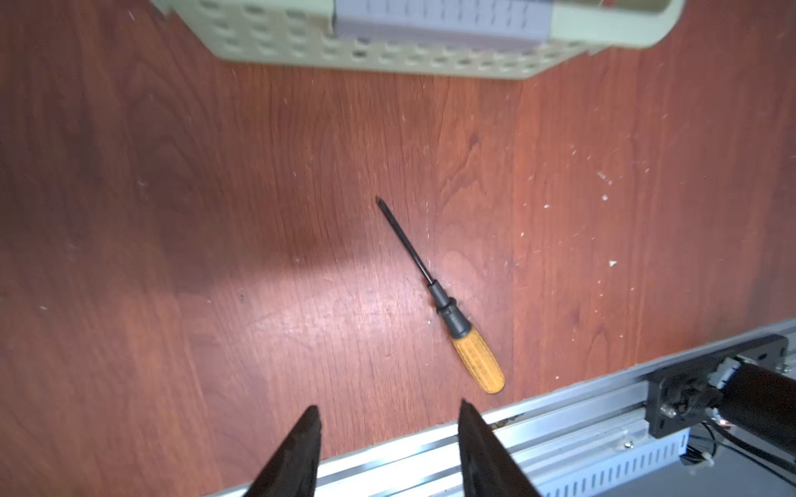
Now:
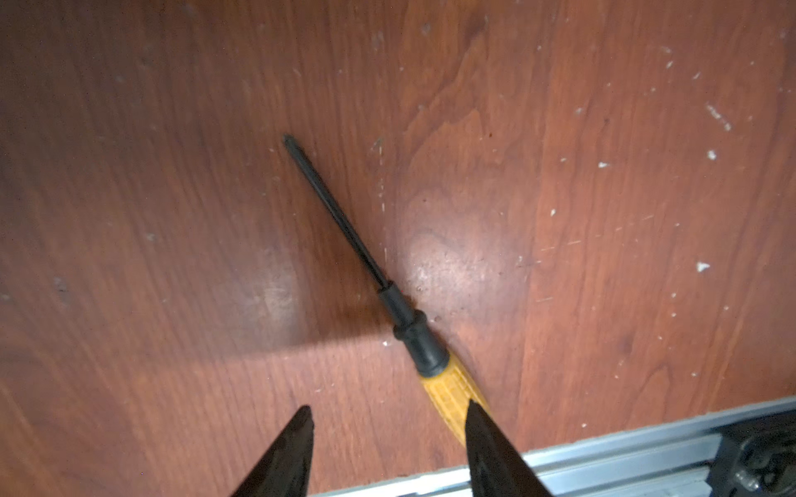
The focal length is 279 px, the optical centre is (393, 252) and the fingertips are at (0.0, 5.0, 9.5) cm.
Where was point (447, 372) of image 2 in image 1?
[471, 334]
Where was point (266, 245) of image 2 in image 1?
[362, 262]
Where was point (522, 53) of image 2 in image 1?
[498, 151]
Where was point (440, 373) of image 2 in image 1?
[466, 336]
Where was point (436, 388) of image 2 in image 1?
[465, 344]
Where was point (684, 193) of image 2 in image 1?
[593, 219]
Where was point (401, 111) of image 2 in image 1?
[437, 183]
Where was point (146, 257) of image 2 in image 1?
[293, 272]
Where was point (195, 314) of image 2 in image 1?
[317, 307]
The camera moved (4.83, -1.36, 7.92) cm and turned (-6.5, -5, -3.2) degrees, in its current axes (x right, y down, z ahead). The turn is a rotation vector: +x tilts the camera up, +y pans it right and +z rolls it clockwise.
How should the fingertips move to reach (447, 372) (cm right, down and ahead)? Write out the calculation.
Same point in image 1: (471, 334)
Lens distortion: small
Corrected for the turn = (471, 334) rotated by (6.5, 5, 3.2) degrees = (492, 307)
Parallax in y = 307 - 372 = -65 px
Pixels from centre = 307 - 252 = 55 px
Depth = (focal length × move down - pixels from centre × move ahead) / parallax = (279 × (-1.36) - 55 × 7.92) / (-65) = (-379.44 - 435.6) / (-65) = -815.04 / (-65) = 12.5 cm
Right of the camera ≈ 2.4 cm
Down from the camera ≈ 5.0 cm
Offset = (right, down, depth) - fingertips = (2.4, 5.0, 12.5) - (0.0, 5.0, 9.5) = (2.4, 0.0, 3.0) cm
Between the fingers? no
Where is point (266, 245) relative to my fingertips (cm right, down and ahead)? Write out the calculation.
Same point in image 1: (362, 262)
Lens distortion: small
Corrected for the turn = (362, 262) rotated by (6.5, 5, 3.2) degrees = (387, 229)
Parallax in x = 387 - 266 = 121 px
Pixels from centre = 387 - 393 = -6 px
Depth = (focal length × move right - pixels from centre × move ahead) / parallax = (279 × 4.83 - (-6) × 7.92) / 121 = (1347.57 - (-47.52)) / 121 = 1395.09 / 121 = 11.5 cm
Right of the camera = (x - centre x) × depth / focal length = (266 - 393) × 11.5 / 279 = -5.2 cm
Down from the camera = (y - centre y) × depth / focal length = (245 - 252) × 11.5 / 279 = -0.3 cm
Offset = (right, down, depth) - fingertips = (-5.2, -0.3, 11.5) - (0.0, 5.0, 9.5) = (-5.2, -5.3, 2.0) cm
Between the fingers? no
